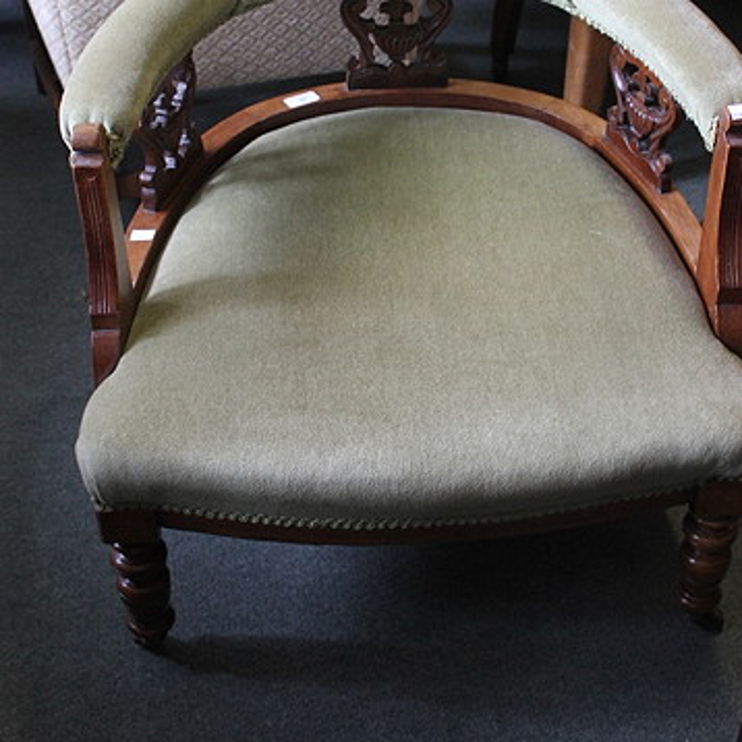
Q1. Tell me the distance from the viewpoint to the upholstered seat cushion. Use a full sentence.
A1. The z-distance from the camera to the upholstered seat cushion is 178 centimeters.

